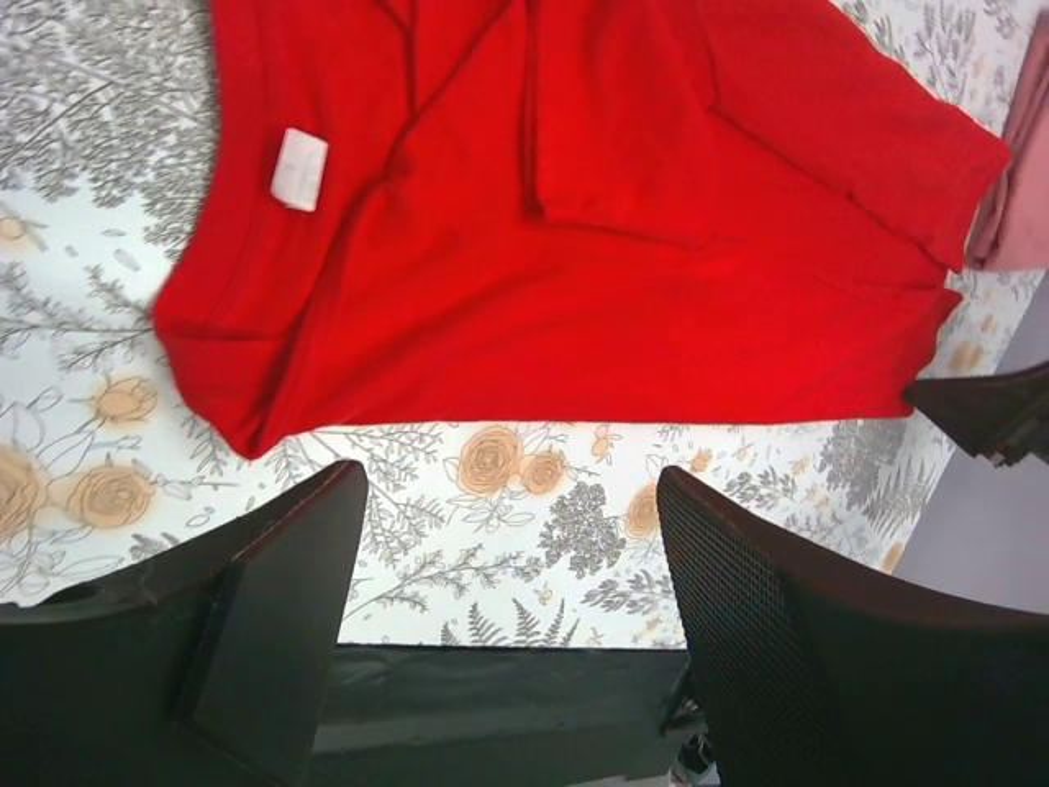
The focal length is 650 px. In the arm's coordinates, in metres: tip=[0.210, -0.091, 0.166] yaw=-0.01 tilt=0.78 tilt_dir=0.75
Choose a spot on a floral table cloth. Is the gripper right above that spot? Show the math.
Floral table cloth: pixel (512, 533)
Spot straight below the gripper: (305, 341)
Gap right in the picture ~ 0.110 m
Gap up in the picture ~ -0.137 m
Picture right, in the arm's axes = (cos(yaw), sin(yaw)) = (cos(-0.01), sin(-0.01)) = (1.000, -0.010)
Picture up, in the arm's axes = (-sin(yaw), cos(yaw)) = (0.010, 1.000)
Move = gap right * picture right + gap up * picture up = 0.110 * (1.000, -0.010) + (-0.137) * (0.010, 1.000) = (0.109, -0.138) m
Target = tip + move = (0.210, -0.091) + (0.109, -0.138) = (0.319, -0.229) m
Length of the move = sqrt(0.109**2 + (-0.138)**2) = 0.176 m
Lined up (within 0.02 m)? 0.176 >= 0.02, so no
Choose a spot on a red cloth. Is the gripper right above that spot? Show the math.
Red cloth: pixel (694, 212)
Spot straight below the gripper: (305, 341)
Gap right in the picture ~ 0.207 m
Gap up in the picture ~ 0.041 m
Picture right, in the arm's axes = (cos(yaw), sin(yaw)) = (cos(-0.01), sin(-0.01)) = (1.000, -0.010)
Picture up, in the arm's axes = (-sin(yaw), cos(yaw)) = (0.010, 1.000)
Move = gap right * picture right + gap up * picture up = 0.207 * (1.000, -0.010) + 0.041 * (0.010, 1.000) = (0.207, 0.039) m
Target = tip + move = (0.210, -0.091) + (0.207, 0.039) = (0.417, -0.052) m
Length of the move = sqrt(0.207**2 + 0.039**2) = 0.211 m
Lined up (within 0.02 m)? 0.211 >= 0.02, so no
